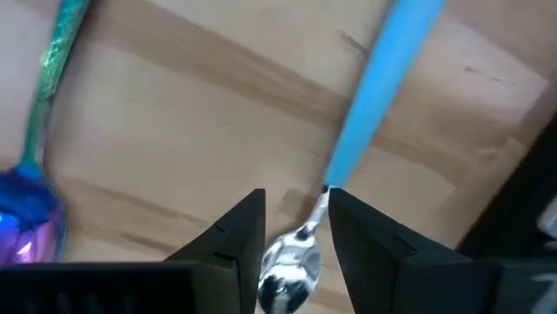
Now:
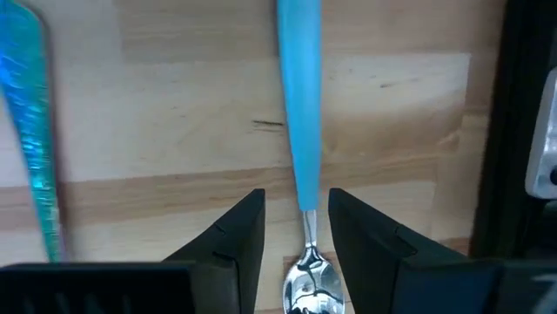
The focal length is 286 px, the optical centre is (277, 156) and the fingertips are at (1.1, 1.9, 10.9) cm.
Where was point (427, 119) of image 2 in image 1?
[483, 122]
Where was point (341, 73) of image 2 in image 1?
[442, 35]
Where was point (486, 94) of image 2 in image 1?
[539, 128]
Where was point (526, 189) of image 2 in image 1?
[538, 225]
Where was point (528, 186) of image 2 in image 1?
[541, 222]
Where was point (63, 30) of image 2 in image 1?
out of view
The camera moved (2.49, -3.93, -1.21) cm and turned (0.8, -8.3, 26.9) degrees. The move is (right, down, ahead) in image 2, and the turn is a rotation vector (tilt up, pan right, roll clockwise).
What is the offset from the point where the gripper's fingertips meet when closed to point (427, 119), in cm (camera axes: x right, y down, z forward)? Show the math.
Same point in image 1: (483, 122)
Lens distortion: small
With the camera's turn undone = (483, 122) rotated by (-0.8, 8.3, -26.9) degrees = (508, 12)
Parallax in y = 12 - 119 = -107 px
Pixels from centre = 12 - 156 = -144 px
Depth = (focal length × move down - pixels from centre × move ahead) / parallax = (286 × (-3.93) - (-144) × (-1.21)) / (-107) = (-1123.98 - 174.24) / (-107) = -1298.22 / (-107) = 12.1 cm
Right of the camera = (x - centre x) × depth / focal length = (427 - 277) × 12.1 / 286 = 6.3 cm
Down from the camera = (y - centre y) × depth / focal length = (119 - 156) × 12.1 / 286 = -1.6 cm
Offset = (right, down, depth) - fingertips = (6.3, -1.6, 12.1) - (1.1, 1.9, 10.9) = (5.2, -3.5, 1.2) cm
Would closing now pinch that exact spot? no
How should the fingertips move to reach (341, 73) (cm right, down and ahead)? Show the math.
Same point in image 1: (442, 35)
Lens distortion: small
With the camera's turn undone = (442, 35) rotated by (-0.8, 8.3, -26.9) degrees = (419, -46)
Parallax in y = -46 - 73 = -119 px
Pixels from centre = -46 - 156 = -202 px
Depth = (focal length × move down - pixels from centre × move ahead) / parallax = (286 × (-3.93) - (-202) × (-1.21)) / (-119) = (-1123.98 - 244.42) / (-119) = -1368.4 / (-119) = 11.5 cm
Right of the camera = (x - centre x) × depth / focal length = (341 - 277) × 11.5 / 286 = 2.6 cm
Down from the camera = (y - centre y) × depth / focal length = (73 - 156) × 11.5 / 286 = -3.3 cm
Offset = (right, down, depth) - fingertips = (2.6, -3.3, 11.5) - (1.1, 1.9, 10.9) = (1.5, -5.2, 0.6) cm
Would closing now pinch that exact spot? no
